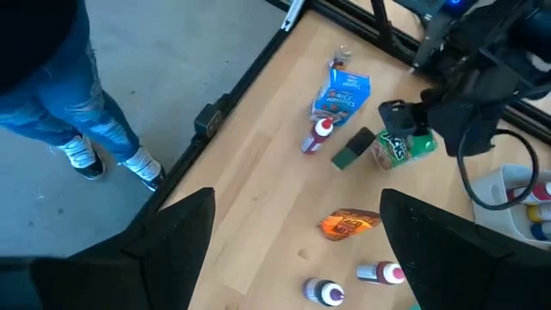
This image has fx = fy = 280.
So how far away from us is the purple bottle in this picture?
15.0 inches
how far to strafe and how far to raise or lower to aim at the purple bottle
right by 2.3 inches and down by 10.1 inches
